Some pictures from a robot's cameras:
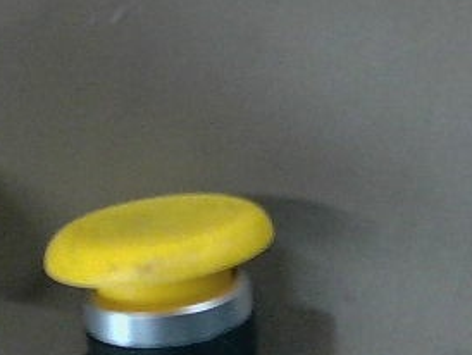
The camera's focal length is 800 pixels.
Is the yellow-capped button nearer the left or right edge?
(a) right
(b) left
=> b
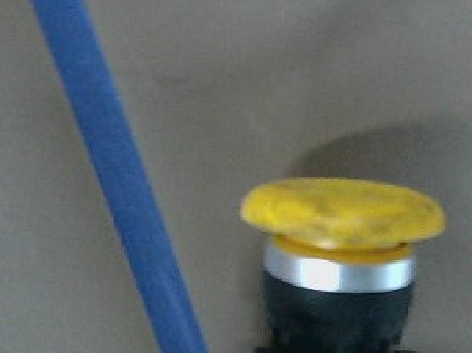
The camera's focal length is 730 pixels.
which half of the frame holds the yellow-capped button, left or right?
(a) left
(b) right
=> b
